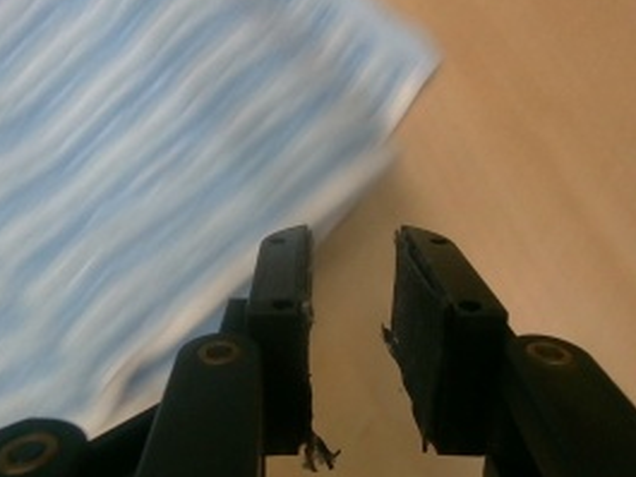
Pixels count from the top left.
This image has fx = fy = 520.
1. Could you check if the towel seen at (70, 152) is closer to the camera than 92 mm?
No.
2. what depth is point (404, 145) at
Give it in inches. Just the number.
7.9
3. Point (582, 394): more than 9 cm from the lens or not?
No.
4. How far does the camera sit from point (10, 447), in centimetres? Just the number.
5.7
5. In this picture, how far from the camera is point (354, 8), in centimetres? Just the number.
20.4
